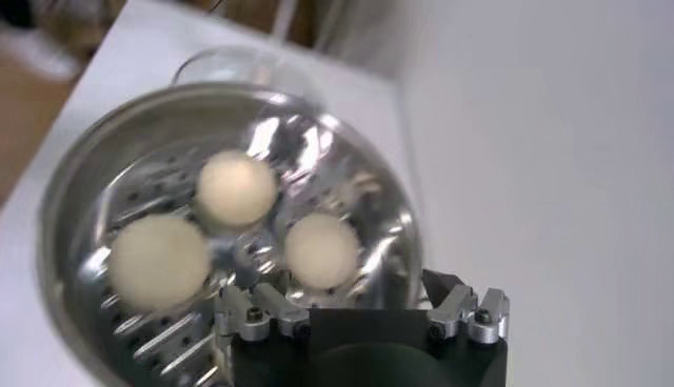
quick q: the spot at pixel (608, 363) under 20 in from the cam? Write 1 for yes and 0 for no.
1
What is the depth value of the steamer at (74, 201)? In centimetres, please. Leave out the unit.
25.6
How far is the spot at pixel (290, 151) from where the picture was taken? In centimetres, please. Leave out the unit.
41.2
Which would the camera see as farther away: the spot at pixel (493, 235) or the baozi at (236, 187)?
spot at pixel (493, 235)
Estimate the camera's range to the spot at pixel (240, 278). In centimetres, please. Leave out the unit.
32.2
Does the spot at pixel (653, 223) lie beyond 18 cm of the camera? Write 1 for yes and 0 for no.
1
